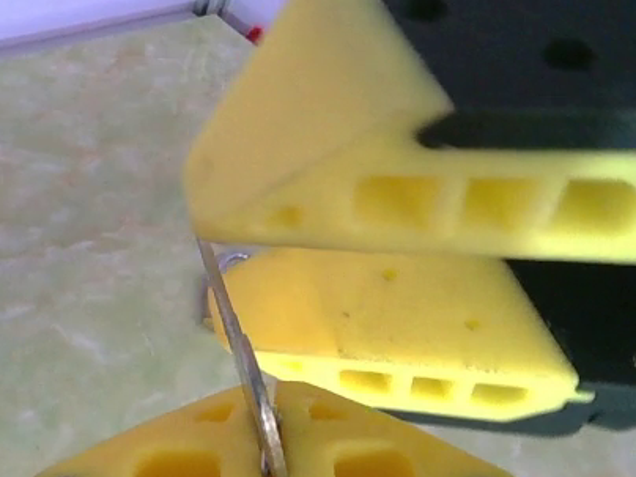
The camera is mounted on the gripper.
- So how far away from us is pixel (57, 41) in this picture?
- 586 mm.
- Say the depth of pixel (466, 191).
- 78 mm.
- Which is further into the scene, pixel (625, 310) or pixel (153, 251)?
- Pixel (153, 251).
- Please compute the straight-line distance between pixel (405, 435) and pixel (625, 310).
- 61 mm.
